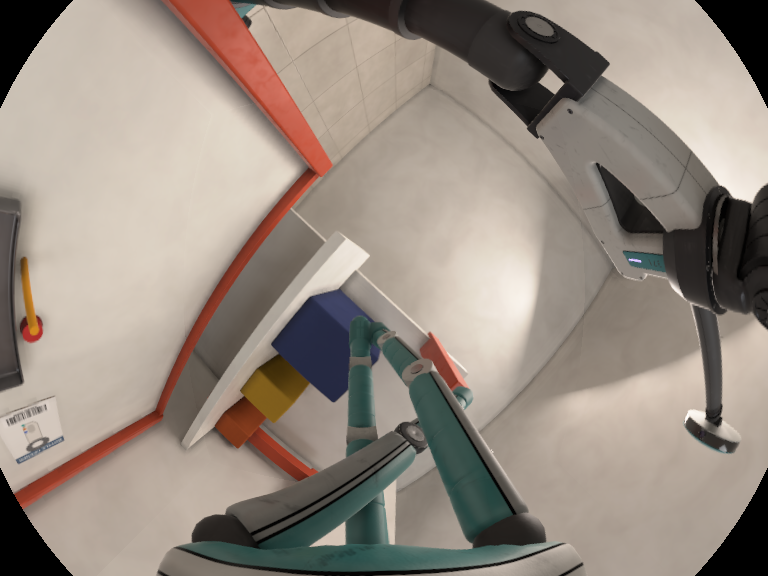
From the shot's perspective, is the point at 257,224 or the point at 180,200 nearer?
the point at 180,200

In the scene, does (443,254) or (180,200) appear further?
(443,254)

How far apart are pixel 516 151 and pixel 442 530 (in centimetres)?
369.7

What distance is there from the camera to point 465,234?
223.0cm

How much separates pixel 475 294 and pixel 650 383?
5.675 ft

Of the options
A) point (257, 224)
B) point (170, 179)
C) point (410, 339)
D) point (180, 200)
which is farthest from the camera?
point (410, 339)

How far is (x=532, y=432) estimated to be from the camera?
5.628ft

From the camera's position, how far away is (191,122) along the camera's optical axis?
0.850 feet

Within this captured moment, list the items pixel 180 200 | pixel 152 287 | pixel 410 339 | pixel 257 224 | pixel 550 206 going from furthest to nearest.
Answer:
1. pixel 550 206
2. pixel 410 339
3. pixel 257 224
4. pixel 152 287
5. pixel 180 200

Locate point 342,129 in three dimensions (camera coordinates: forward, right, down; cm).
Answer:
(183.7, -34.7, -132.6)

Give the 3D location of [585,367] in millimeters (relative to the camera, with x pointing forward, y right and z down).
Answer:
(1709, 1801, 710)

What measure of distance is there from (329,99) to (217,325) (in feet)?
5.441

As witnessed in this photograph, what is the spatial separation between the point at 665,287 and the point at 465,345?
2059 millimetres

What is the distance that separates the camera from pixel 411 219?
2248 millimetres

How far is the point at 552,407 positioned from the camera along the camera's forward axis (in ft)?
5.702

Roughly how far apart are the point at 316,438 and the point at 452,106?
10.356ft

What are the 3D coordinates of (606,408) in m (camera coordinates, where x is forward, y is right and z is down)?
(1.221, 1.637, 0.887)

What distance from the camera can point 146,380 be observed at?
58.6 centimetres

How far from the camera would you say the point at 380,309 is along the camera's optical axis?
1267mm

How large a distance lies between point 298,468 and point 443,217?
2.223 metres

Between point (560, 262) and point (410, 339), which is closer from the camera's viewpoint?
point (410, 339)

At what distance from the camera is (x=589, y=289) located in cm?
218.1

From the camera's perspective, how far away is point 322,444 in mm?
1330
